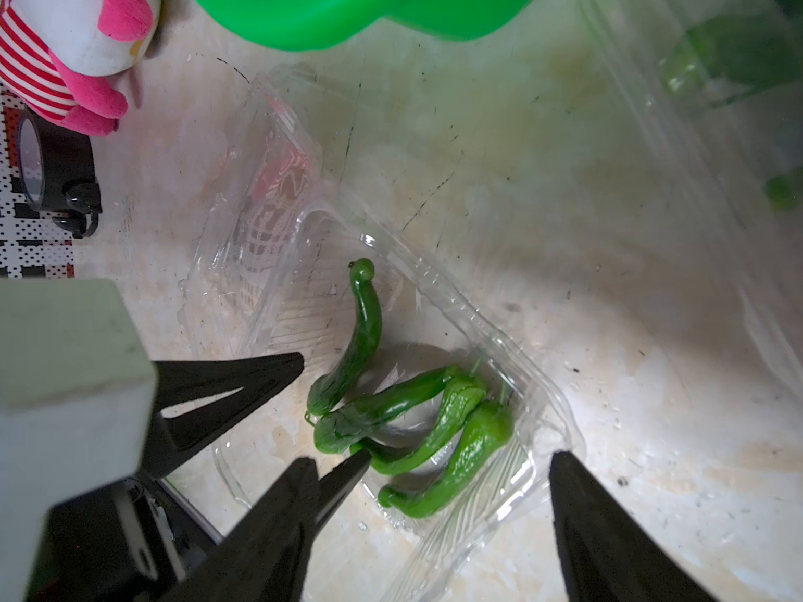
Which way should the pink-and-white plush @ (66,32) slide to get closer to the centre of the photo, left or right?
a. right b. left
-> a
If the gripper was sweeping rightward in the camera view to line up with the pink-and-white plush @ (66,32) and stopped now, which describes its error, overshot or stopped short?
a. stopped short b. overshot
-> b
